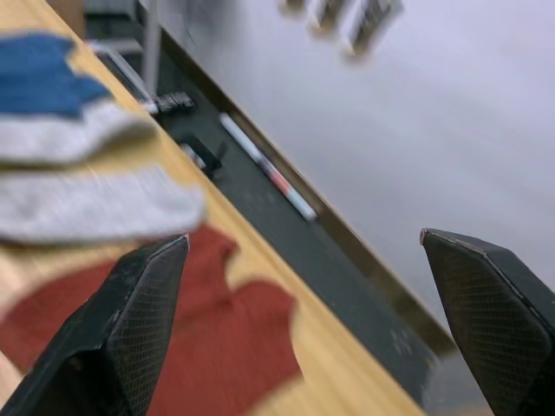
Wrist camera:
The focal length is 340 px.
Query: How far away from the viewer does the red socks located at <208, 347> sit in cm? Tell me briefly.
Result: I'd say 26.2 centimetres.
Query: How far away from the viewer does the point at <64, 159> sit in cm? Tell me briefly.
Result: I'd say 33.4 centimetres.
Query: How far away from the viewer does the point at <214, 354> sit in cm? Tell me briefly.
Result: I'd say 26.0 centimetres.
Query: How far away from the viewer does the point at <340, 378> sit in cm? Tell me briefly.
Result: I'd say 27.8 centimetres.
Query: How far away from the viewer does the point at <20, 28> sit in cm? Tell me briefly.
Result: I'd say 45.6 centimetres.
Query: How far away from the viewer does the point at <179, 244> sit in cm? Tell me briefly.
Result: I'd say 9.5 centimetres.
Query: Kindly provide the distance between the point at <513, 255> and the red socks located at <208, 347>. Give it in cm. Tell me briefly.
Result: Around 23.8 centimetres.
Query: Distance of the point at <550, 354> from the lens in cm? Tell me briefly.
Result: 5.7 centimetres.
